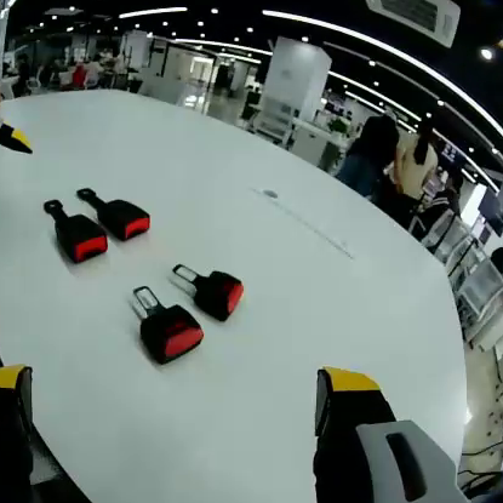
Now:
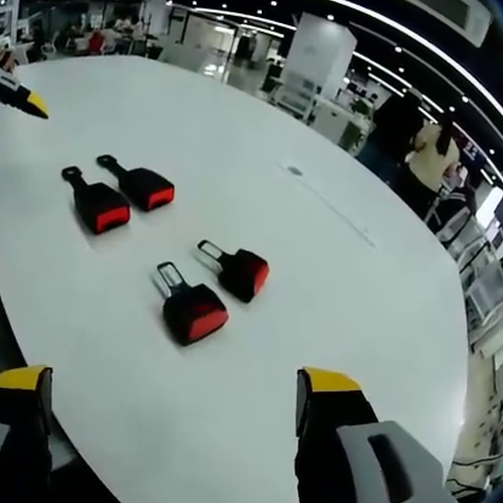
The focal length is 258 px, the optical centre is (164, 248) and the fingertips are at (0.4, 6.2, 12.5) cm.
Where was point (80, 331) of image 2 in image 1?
[62, 352]
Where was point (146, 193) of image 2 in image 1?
[123, 223]
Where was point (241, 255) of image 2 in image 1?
[215, 276]
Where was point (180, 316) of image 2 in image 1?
[156, 336]
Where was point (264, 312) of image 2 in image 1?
[241, 328]
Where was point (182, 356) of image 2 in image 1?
[160, 374]
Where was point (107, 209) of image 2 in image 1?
[86, 239]
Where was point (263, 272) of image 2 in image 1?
[237, 291]
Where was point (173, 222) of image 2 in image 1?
[150, 249]
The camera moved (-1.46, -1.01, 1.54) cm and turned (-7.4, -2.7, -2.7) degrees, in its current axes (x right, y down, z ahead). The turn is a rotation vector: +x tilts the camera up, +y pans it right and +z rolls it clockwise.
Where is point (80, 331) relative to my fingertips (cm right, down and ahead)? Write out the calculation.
In image 1: (62, 352)
Lens distortion: too large to triangulate
Estimated depth ≈ 22.7 cm
Right of the camera ≈ -8.0 cm
Down from the camera ≈ 7.9 cm
From the fingertips = (right, down, depth) − fingertips = (-8.0, 7.9, 22.7) − (0.4, 6.2, 12.5) = (-8.4, 1.7, 10.2) cm
Would the fingertips close on that exact spot? no
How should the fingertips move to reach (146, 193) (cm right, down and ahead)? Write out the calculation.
In image 1: (123, 223)
Lens distortion: small
With the camera's turn undone = (123, 223) rotated by (7.4, 2.7, 2.7) degrees = (137, 187)
Parallax in x = 137 − 146 = -9 px, too small to triangulate
Estimated depth ≈ 33.2 cm
Right of the camera = (x − centre x) × depth ÷ focal length = (146 − 164) × 33.2 ÷ 258 = -2.3 cm
Down from the camera = (y − centre y) × depth ÷ focal length = (193 − 248) × 33.2 ÷ 258 = -7.1 cm
From the fingertips = (right, down, depth) − fingertips = (-2.3, -7.1, 33.2) − (0.4, 6.2, 12.5) = (-2.7, -13.3, 20.7) cm
Would the fingertips close on that exact spot? no
